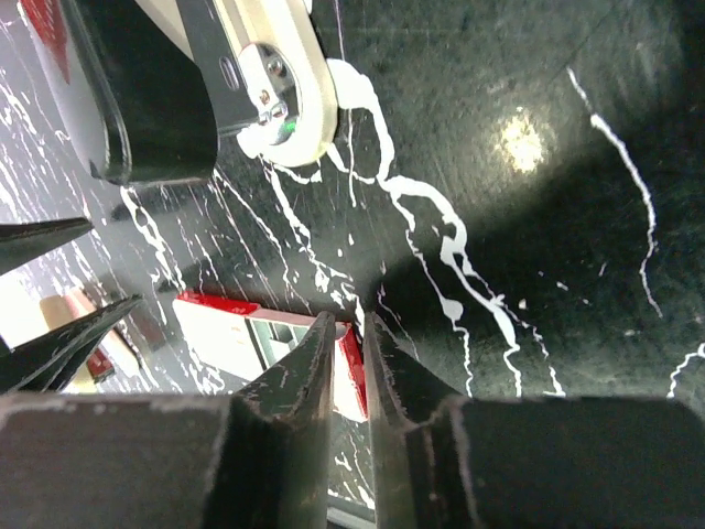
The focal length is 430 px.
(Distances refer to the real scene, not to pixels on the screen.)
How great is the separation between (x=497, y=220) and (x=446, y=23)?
1.80 inches

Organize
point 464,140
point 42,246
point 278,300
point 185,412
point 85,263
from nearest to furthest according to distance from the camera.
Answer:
point 185,412 → point 464,140 → point 278,300 → point 42,246 → point 85,263

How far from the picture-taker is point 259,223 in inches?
6.72

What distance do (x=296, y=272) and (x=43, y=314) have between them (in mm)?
329

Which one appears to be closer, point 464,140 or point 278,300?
point 464,140

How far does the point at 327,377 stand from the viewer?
4.23 inches

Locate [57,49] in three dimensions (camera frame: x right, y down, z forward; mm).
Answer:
(-60, -44, 86)

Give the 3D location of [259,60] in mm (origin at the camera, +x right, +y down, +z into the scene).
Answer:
(-27, -58, 119)

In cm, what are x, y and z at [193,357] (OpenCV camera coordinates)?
(-10.9, 5.9, 28.6)

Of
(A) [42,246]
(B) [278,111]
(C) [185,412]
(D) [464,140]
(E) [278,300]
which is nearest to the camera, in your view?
(C) [185,412]

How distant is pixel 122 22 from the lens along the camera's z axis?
0.281 feet

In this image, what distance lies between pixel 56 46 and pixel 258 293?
0.405 feet

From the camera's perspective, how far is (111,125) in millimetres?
84

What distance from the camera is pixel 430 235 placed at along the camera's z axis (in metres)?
0.12

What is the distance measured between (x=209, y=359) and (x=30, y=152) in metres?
0.24

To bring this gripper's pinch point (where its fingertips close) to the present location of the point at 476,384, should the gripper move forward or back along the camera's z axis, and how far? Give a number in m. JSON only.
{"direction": "back", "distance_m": 0.018}

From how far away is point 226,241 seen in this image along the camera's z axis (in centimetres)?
19.3

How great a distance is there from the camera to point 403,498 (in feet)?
0.20

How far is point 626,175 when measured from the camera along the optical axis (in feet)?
0.27

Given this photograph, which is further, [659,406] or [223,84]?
[223,84]

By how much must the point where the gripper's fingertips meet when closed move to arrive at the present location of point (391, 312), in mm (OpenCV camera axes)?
(13, -5, -6)

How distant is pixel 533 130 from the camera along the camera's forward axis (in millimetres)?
91

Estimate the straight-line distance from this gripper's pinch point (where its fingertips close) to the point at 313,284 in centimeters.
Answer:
2.5

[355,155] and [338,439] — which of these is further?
[338,439]

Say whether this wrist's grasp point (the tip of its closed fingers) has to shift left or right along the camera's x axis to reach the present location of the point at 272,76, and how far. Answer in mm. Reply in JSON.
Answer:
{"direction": "left", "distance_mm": 22}

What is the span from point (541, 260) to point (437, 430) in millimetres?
73
